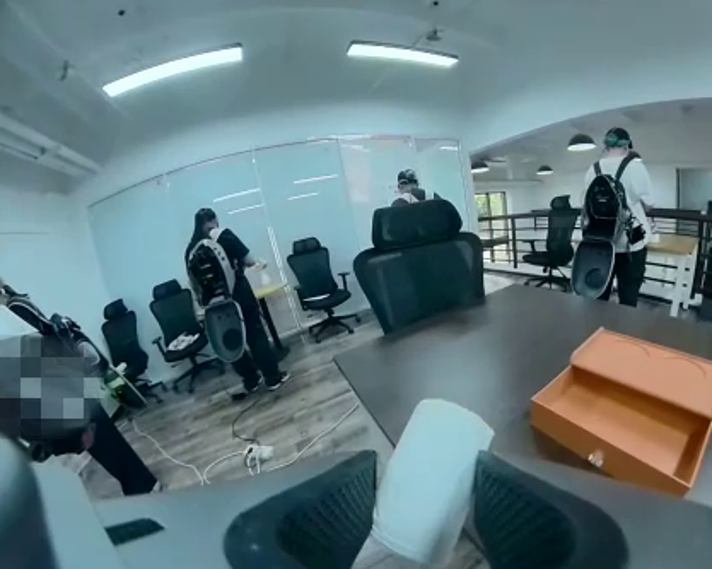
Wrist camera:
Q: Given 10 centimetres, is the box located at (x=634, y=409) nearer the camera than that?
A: nope
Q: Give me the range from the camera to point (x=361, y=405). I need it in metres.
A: about 1.647 metres
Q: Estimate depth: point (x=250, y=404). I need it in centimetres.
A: about 201.7 centimetres
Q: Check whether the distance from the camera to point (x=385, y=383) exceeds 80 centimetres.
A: nope
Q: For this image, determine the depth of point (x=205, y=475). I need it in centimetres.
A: about 129.5 centimetres
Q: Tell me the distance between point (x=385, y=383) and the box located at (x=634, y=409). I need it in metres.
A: about 0.487 metres
